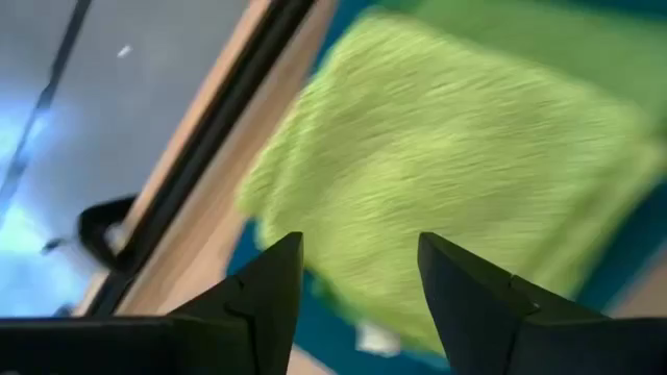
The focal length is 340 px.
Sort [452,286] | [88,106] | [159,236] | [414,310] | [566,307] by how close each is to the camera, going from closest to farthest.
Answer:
[566,307], [452,286], [414,310], [159,236], [88,106]

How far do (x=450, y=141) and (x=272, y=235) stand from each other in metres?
0.117

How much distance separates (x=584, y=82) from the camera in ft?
0.516

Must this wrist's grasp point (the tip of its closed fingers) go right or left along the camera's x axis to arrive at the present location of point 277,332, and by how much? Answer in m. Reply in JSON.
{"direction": "left", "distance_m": 0.023}

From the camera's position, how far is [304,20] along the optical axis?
23.6 cm

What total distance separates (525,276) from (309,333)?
0.461 feet

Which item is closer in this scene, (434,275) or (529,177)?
(434,275)

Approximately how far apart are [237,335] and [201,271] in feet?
0.970

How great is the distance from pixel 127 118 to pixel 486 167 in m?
1.546

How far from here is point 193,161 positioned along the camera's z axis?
28.8cm

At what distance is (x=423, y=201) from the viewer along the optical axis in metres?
0.179

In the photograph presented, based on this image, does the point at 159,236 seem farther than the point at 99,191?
No

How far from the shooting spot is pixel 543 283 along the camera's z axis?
0.164 meters

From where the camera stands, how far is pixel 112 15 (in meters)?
1.310

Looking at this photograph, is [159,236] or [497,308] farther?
[159,236]

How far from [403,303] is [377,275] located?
21 mm

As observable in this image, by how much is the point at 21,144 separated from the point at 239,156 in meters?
2.007

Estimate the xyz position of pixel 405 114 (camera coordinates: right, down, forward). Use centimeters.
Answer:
(3.7, -4.1, 18.0)

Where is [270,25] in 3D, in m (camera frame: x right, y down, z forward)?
(-0.048, -0.120, 0.243)

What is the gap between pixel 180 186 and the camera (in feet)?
0.976

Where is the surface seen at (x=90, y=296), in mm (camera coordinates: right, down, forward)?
(-271, 117, 368)

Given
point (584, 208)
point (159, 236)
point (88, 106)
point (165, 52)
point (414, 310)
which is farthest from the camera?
point (88, 106)

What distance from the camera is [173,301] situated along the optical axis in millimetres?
337

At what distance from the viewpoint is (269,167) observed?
20.3 cm

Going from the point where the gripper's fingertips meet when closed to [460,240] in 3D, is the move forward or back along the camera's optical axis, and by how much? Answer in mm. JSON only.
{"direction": "forward", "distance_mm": 67}

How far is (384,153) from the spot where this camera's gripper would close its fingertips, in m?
0.087

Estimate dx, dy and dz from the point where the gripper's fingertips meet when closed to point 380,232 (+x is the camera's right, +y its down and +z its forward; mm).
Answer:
(15, 5, 79)
